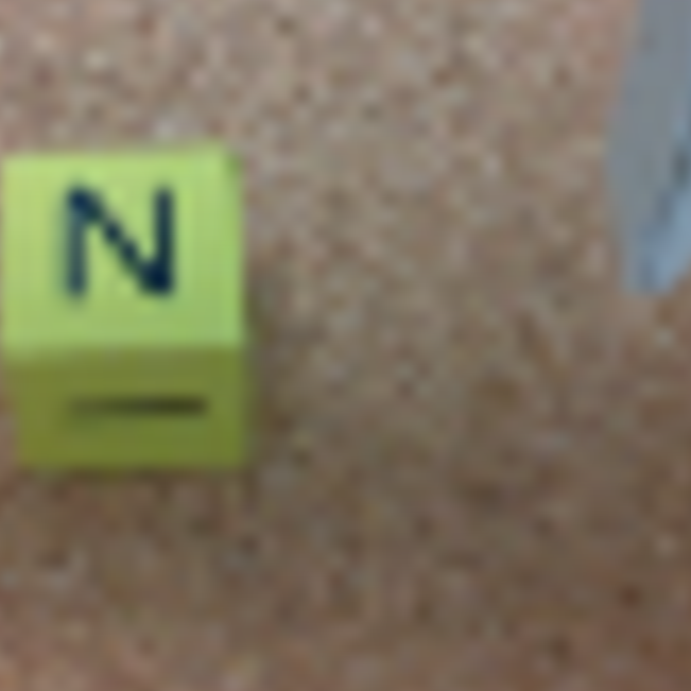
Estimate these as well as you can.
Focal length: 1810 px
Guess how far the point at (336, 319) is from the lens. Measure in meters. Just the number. 0.292
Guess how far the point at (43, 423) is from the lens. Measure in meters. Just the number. 0.259
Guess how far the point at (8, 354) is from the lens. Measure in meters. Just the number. 0.245
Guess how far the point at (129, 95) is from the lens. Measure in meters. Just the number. 0.316
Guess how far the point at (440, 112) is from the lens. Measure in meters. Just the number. 0.317
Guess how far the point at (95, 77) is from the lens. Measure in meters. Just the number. 0.318
